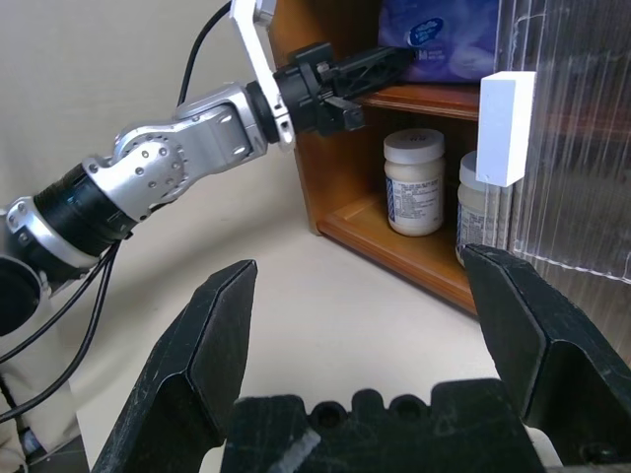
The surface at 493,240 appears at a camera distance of 10 inches.
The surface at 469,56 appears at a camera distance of 10 inches.
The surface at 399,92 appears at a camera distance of 11 inches.
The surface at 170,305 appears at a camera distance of 14 inches.
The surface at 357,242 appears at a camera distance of 15 inches.
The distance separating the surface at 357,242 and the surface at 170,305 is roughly 7 inches.
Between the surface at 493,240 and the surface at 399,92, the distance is 5 inches.
